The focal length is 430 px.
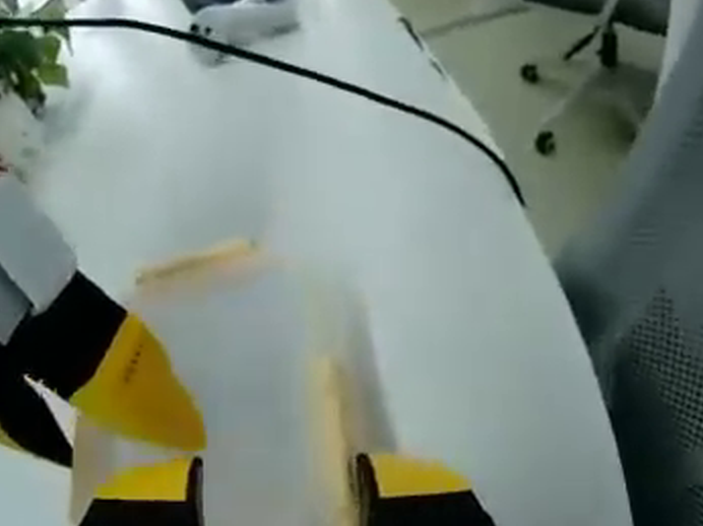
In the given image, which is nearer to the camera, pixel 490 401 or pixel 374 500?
pixel 374 500

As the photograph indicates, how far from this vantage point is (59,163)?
1.445 feet

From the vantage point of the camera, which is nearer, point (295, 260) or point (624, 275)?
point (624, 275)

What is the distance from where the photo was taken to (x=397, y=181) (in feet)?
0.87

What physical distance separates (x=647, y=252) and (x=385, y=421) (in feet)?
0.47

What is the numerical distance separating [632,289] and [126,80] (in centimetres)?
61.6

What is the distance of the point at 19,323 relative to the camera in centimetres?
7.7

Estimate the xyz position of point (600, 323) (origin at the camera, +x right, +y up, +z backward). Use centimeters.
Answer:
(12.7, -3.0, -19.0)

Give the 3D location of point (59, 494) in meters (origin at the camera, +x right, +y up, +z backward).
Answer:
(-0.185, -0.158, -0.207)

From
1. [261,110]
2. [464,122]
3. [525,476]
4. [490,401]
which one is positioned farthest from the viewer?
[261,110]

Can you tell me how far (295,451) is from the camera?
0.637 ft

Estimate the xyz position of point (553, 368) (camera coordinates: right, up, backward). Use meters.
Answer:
(0.096, -0.048, -0.182)

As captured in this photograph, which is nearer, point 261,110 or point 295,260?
point 295,260

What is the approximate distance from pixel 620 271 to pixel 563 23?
5.776 ft

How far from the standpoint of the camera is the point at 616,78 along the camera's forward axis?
1.17 m

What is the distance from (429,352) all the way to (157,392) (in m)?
0.14

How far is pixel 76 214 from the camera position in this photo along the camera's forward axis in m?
0.36

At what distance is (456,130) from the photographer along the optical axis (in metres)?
0.27

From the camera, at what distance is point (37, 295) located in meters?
0.07

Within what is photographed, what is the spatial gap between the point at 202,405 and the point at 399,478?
16.4 centimetres

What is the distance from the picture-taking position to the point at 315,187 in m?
0.28

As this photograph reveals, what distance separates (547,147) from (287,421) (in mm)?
1191

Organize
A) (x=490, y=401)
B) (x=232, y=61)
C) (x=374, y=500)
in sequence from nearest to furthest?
1. (x=374, y=500)
2. (x=490, y=401)
3. (x=232, y=61)
